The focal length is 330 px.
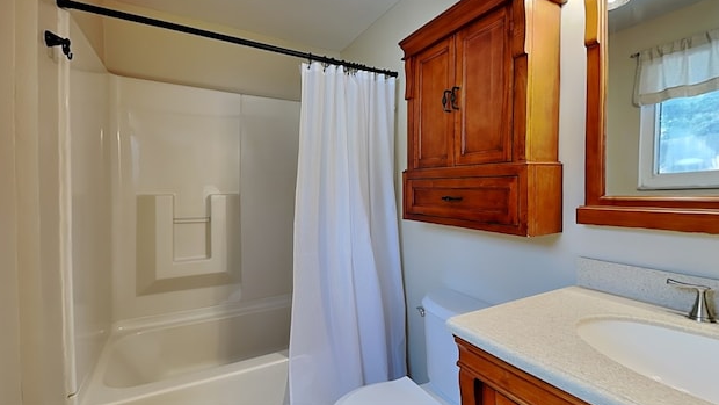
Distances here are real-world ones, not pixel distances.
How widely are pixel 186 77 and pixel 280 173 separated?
2.83 ft

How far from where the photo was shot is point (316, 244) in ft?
5.21

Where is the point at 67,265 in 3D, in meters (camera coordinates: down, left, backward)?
(0.23, 1.08, -1.22)

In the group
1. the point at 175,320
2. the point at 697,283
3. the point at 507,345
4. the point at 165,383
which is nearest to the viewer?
the point at 507,345

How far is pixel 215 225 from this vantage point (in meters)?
2.26

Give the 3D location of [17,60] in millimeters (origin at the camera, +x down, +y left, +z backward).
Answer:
(-407, 981, -945)

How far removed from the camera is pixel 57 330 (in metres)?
1.16

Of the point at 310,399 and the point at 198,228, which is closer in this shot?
the point at 310,399

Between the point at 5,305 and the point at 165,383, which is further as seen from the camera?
the point at 165,383

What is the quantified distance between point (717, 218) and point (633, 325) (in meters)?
0.30

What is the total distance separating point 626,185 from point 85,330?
2114 millimetres

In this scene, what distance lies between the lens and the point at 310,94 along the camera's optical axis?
1584 mm

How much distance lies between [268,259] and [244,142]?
862 millimetres

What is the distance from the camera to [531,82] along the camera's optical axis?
1010 millimetres

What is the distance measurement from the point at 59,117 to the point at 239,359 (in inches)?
69.5

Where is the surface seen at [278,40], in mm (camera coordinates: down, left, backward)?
(-1151, 572, -2337)

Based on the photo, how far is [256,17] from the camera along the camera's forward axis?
2.04 metres

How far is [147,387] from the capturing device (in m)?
1.41

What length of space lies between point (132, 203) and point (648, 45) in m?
2.52

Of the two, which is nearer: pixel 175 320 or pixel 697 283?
pixel 697 283

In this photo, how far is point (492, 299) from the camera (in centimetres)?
130

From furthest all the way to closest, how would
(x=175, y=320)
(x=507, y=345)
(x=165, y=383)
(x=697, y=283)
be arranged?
(x=175, y=320) → (x=165, y=383) → (x=697, y=283) → (x=507, y=345)

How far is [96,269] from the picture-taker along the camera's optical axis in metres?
1.71
